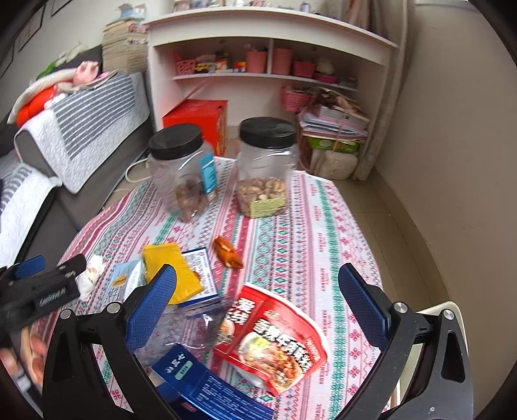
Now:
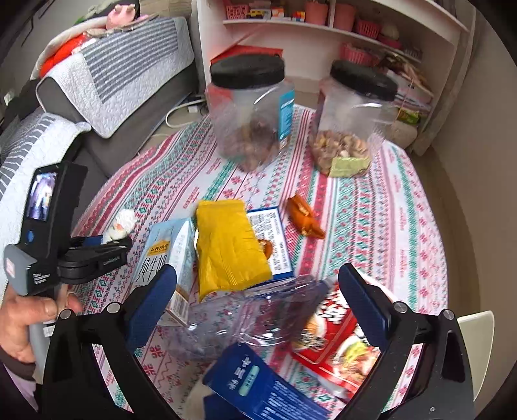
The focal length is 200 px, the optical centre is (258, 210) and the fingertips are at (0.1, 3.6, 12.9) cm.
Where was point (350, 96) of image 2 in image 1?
[253, 151]
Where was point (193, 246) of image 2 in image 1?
[145, 280]
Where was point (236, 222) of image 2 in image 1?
[173, 259]
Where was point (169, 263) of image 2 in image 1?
[132, 287]
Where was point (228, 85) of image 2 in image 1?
[160, 156]
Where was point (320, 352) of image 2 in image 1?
[229, 345]
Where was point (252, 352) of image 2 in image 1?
[187, 351]
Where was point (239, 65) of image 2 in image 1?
[167, 139]
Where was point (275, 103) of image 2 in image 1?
[197, 166]
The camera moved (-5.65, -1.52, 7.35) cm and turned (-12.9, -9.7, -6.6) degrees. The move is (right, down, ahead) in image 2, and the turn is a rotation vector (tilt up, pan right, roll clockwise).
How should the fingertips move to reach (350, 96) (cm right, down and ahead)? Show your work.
Match in image 1: (253, 151)
Lens distortion: too large to triangulate
Depth by eye: about 18.9 cm
Right of the camera: about 10.9 cm
Down from the camera: about -13.5 cm
Offset = (right, down, depth) - fingertips = (10.9, -13.5, 18.9) - (0.1, 3.6, 12.9) = (10.8, -17.1, 6.0) cm
Is that point where the fingertips would close? no
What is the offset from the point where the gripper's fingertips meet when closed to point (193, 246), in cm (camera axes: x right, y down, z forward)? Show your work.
Match in image 1: (145, 280)
Lens distortion: too large to triangulate
Depth by eye: about 21.2 cm
Right of the camera: about -7.3 cm
Down from the camera: about 4.0 cm
Offset = (right, down, depth) - fingertips = (-7.3, 4.0, 21.2) - (0.1, 3.6, 12.9) = (-7.4, 0.4, 8.3) cm
Is that point where the fingertips would close? no
